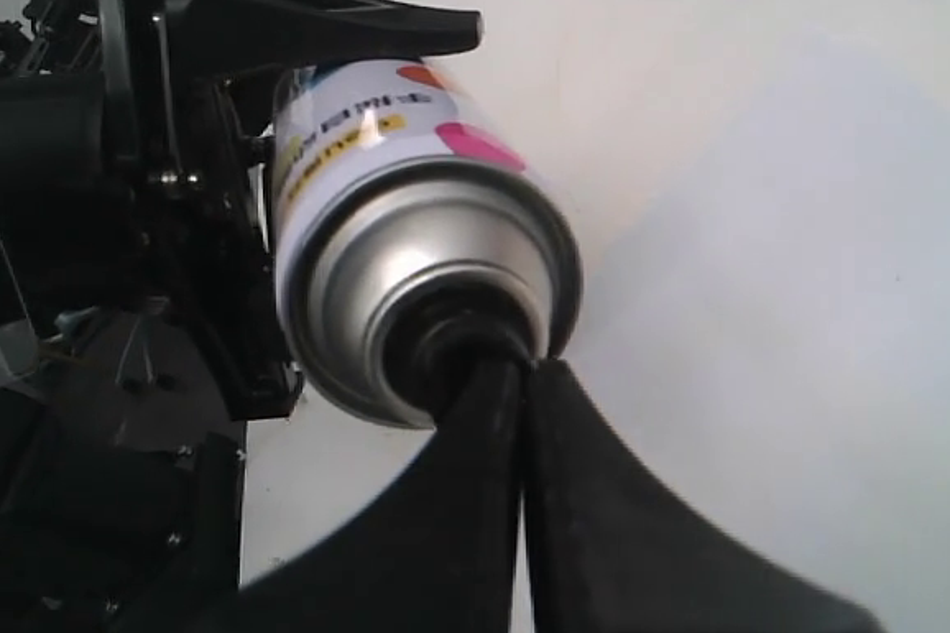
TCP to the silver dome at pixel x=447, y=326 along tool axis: 1.4 centimetres
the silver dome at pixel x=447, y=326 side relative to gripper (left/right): left
